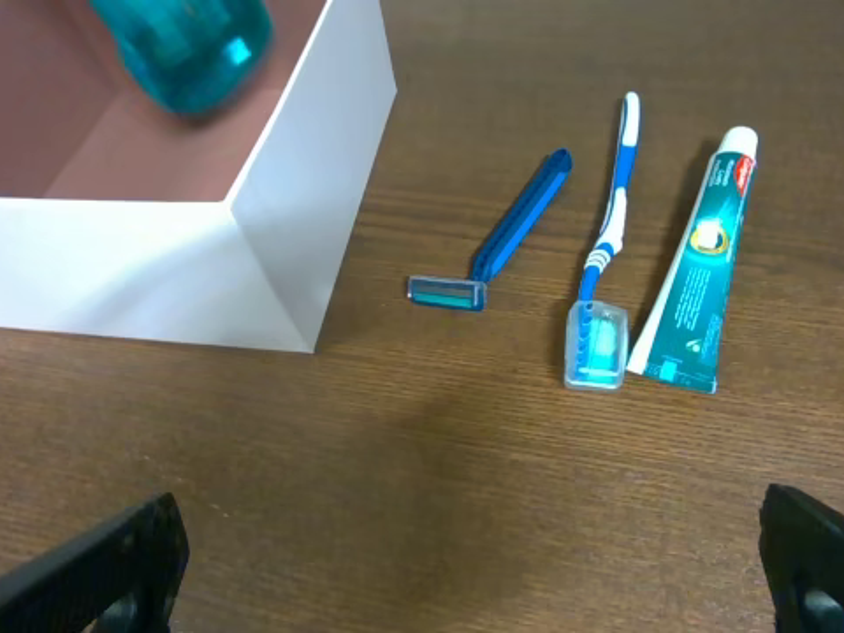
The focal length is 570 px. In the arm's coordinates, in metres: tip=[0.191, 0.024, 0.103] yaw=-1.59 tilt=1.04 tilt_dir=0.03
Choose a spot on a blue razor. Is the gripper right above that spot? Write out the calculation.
Blue razor: pixel (433, 291)
Where the gripper would land: (482, 616)
Offset right in the image ≈ -0.021 m
Offset up in the image ≈ 0.133 m
Image right, in the arm's axes = (cos(yaw), sin(yaw)) = (cos(-1.59), sin(-1.59)) = (-0.019, -1.000)
Image up, in the arm's axes = (-sin(yaw), cos(yaw)) = (1.000, -0.019)
Move = offset right × image right + offset up × image up = -0.021 × (-0.019, -1.000) + 0.133 × (1.000, -0.019) = (0.133, 0.018) m
Goal = tip + move = (0.191, 0.024) + (0.133, 0.018) = (0.324, 0.042) m
Length of the move = √(0.133² + 0.018²) = 0.134 m
Lined up (within 0.02 m)? 0.134 ≥ 0.02, so no
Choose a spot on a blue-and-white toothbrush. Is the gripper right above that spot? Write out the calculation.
Blue-and-white toothbrush: pixel (593, 341)
Where the gripper would land: (482, 616)
Offset right in the image ≈ 0.047 m
Offset up in the image ≈ 0.099 m
Image right, in the arm's axes = (cos(yaw), sin(yaw)) = (cos(-1.59), sin(-1.59)) = (-0.019, -1.000)
Image up, in the arm's axes = (-sin(yaw), cos(yaw)) = (1.000, -0.019)
Move = offset right × image right + offset up × image up = 0.047 × (-0.019, -1.000) + 0.099 × (1.000, -0.019) = (0.098, -0.049) m
Goal = tip + move = (0.191, 0.024) + (0.098, -0.049) = (0.289, -0.025) m
Length of the move = √(0.098² + (-0.049)²) = 0.110 m
Lined up (within 0.02 m)? 0.110 ≥ 0.02, so no
